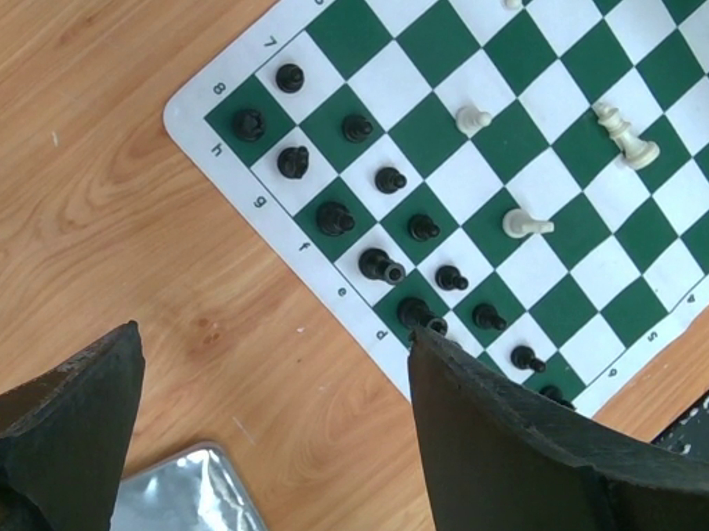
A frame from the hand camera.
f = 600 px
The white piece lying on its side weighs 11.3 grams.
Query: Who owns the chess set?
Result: Can't tell from the photo.
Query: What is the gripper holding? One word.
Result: Nothing
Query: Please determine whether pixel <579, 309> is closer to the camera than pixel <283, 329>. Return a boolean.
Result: false
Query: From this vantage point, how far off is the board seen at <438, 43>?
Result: 0.353 meters
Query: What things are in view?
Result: A green and white chessboard with black and white pieces, a shiny silver object, and dark gripper fingers over a wooden surface.
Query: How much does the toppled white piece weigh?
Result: It weighs 11.3 grams.
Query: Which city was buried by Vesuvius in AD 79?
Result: Pompeii
